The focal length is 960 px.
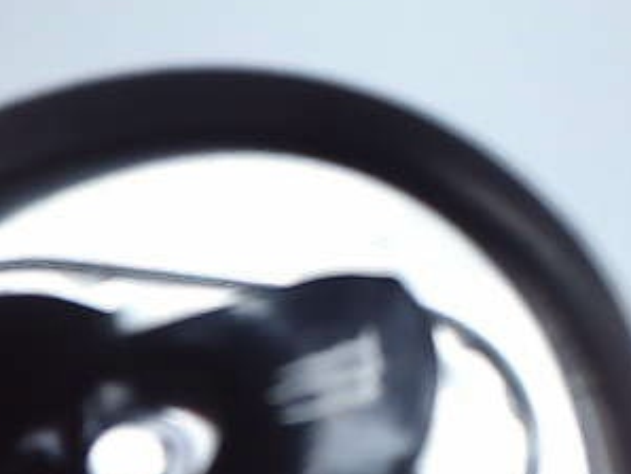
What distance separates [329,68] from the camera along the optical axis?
0.357 metres

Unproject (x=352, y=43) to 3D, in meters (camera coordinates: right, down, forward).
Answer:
(0.014, -0.075, 0.365)

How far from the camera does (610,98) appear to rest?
0.326m

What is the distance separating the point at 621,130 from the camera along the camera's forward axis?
1.033 feet

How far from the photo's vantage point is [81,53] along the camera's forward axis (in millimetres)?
384

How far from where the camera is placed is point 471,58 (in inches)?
13.78

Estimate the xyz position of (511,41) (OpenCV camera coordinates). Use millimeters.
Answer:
(74, -74, 354)

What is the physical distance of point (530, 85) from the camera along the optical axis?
336mm

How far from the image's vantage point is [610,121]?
318 mm

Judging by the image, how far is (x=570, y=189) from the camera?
0.985 ft

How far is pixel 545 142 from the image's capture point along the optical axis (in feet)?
1.034
